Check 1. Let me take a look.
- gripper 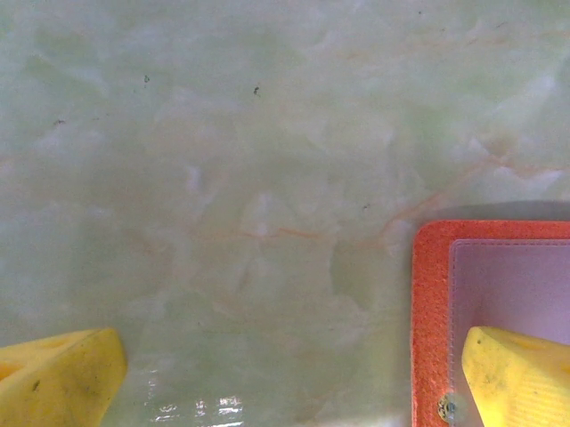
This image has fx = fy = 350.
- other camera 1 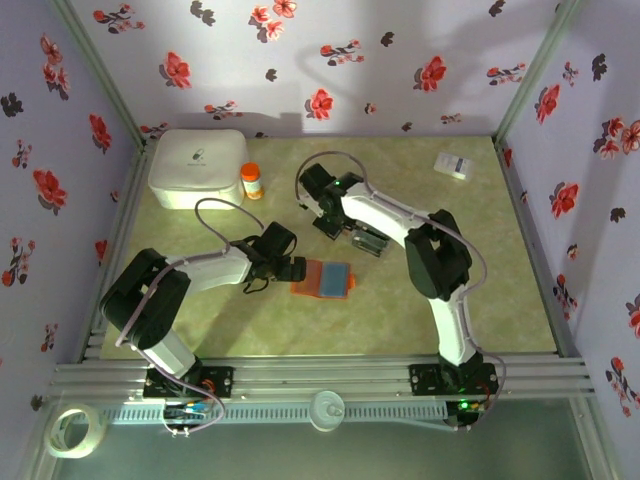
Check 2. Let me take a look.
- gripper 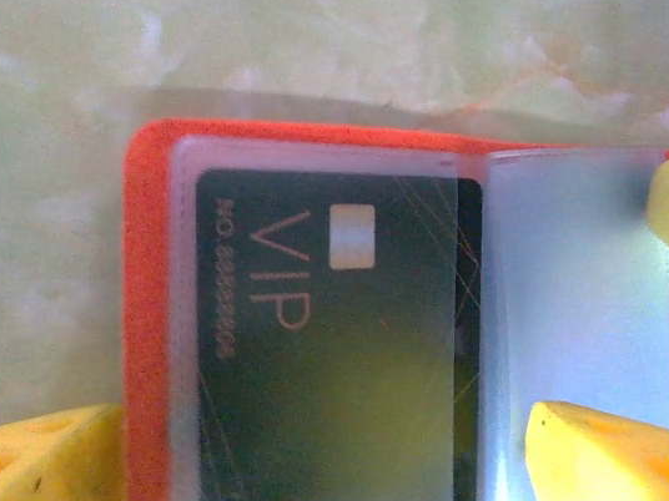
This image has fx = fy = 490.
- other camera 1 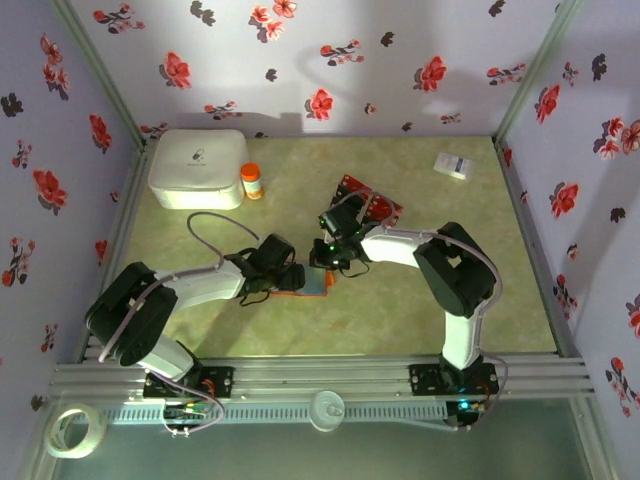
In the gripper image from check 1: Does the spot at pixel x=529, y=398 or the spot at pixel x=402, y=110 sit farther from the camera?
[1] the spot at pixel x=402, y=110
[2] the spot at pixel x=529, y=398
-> 1
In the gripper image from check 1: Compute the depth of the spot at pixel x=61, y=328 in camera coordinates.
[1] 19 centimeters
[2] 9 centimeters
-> 2
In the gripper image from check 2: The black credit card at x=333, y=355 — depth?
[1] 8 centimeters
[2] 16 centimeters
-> 1
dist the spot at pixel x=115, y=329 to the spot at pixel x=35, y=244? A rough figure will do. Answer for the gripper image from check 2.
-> 2 centimeters
